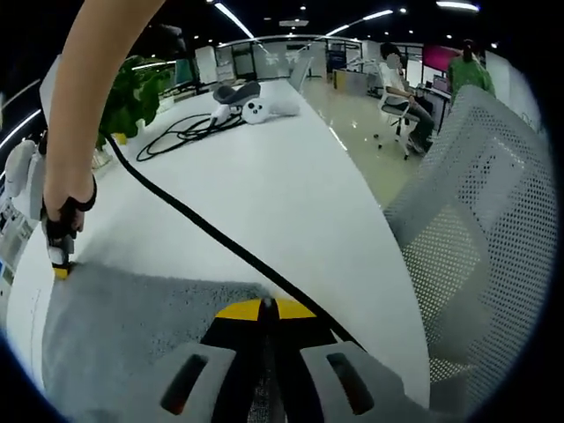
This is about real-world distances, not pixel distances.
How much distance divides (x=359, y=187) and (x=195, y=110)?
30.57 inches

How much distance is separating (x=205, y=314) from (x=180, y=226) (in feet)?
0.342

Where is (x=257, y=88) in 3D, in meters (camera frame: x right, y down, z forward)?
(-0.056, -0.390, 0.481)

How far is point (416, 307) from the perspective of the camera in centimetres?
10.2

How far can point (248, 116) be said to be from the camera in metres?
0.384

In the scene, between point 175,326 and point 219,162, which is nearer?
point 175,326

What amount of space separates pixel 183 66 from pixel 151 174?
155.0cm

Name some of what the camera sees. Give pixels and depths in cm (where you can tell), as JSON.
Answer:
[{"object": "grey towel", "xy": [132, 335]}, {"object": "white mesh chair", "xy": [480, 220]}, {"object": "black cable", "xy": [205, 227]}, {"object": "green plant", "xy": [132, 97]}, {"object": "white table", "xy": [291, 194], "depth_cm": 20.5}]

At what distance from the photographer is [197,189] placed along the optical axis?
230 millimetres

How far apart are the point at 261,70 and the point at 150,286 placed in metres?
6.421

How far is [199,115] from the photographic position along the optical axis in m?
0.539

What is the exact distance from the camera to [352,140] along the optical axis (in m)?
2.174

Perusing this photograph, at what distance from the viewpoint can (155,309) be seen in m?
0.117

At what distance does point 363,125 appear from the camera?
253.7 cm

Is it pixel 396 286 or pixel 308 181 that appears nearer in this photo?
pixel 396 286

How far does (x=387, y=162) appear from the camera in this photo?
174.5 centimetres

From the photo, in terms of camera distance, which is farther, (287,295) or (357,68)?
(357,68)

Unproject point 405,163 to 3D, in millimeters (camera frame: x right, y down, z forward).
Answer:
(1484, -585, 1700)
